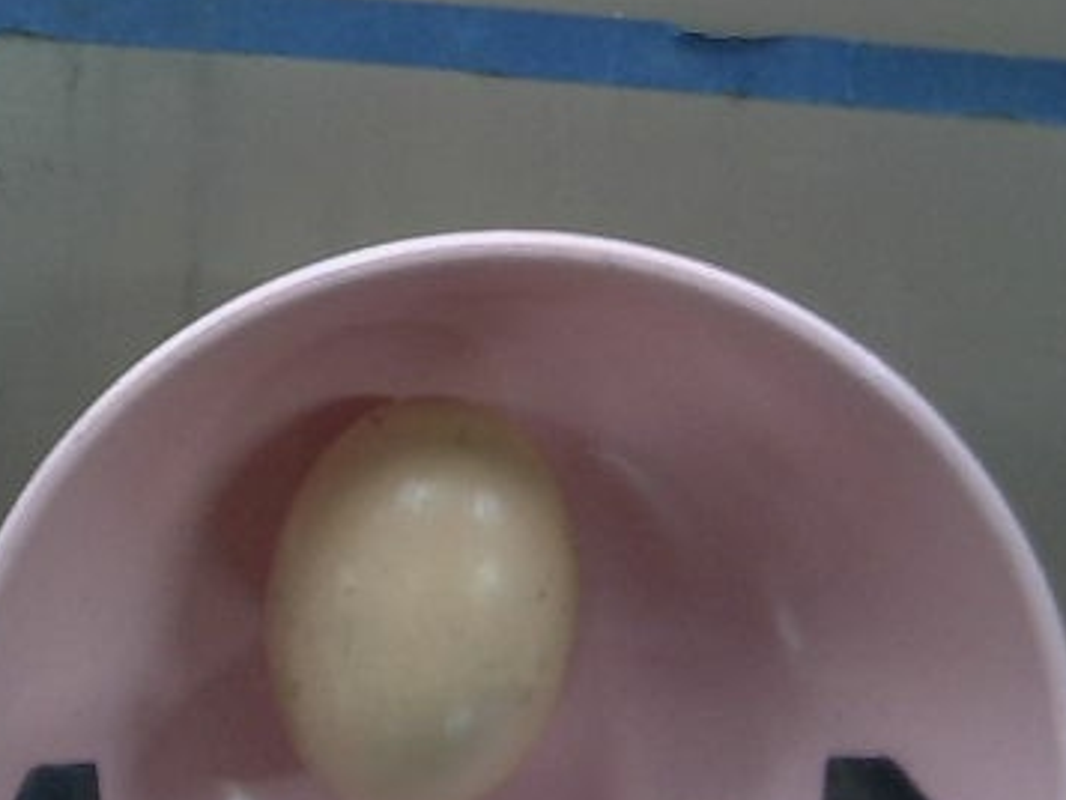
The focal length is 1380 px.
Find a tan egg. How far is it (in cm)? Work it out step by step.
Position in the image: (422, 586)
Endpoints: (267, 610), (574, 610)
Apparent size = 574 − 267 = 307 px
Real size ≈ 4.2 cm
Distance from the camera = focal length × real size / apparent size = 1380 × 4.2 / 307 = 18.9 cm
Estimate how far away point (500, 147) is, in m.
0.212
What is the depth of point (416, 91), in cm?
21.2
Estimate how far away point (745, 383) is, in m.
0.173
